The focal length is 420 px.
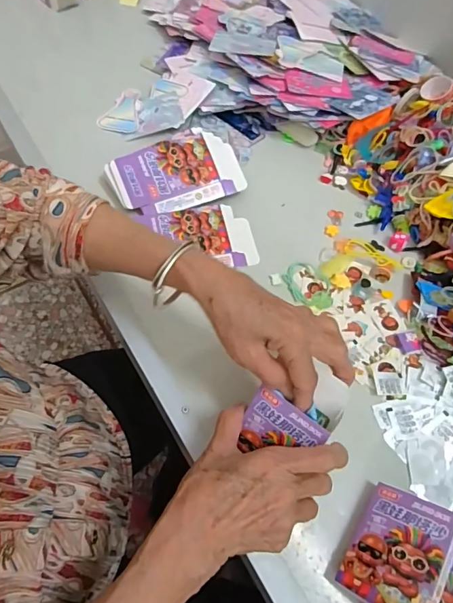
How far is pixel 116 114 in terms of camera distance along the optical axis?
1.887 feet

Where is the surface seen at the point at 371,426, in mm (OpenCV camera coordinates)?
(142, 124, 419)

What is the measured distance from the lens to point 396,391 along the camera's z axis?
0.429 meters

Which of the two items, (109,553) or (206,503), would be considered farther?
(109,553)

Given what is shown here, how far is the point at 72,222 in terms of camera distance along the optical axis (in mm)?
338

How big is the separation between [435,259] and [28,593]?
51.9 centimetres

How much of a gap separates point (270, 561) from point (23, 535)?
0.203m

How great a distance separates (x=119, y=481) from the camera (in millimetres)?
440

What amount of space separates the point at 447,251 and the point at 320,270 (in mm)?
144

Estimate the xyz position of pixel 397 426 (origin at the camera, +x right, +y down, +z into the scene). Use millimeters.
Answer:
(165, 123, 417)

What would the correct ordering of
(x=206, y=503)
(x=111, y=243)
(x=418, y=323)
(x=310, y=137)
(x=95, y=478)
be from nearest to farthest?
(x=206, y=503), (x=111, y=243), (x=95, y=478), (x=418, y=323), (x=310, y=137)

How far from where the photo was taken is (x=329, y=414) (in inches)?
13.11

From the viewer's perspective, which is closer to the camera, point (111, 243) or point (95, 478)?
point (111, 243)

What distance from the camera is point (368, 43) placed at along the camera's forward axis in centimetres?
66.0

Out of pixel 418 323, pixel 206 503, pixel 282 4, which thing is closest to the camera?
pixel 206 503

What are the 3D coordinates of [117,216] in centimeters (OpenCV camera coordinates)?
(-9.3, -7.1, 34.8)

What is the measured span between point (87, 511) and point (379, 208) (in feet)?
1.557

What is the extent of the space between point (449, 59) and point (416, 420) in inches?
21.81

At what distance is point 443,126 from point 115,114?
42.3cm

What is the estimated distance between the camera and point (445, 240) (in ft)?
1.621

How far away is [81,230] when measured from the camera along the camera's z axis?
0.338 meters

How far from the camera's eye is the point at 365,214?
54.3 cm

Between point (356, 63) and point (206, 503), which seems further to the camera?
point (356, 63)
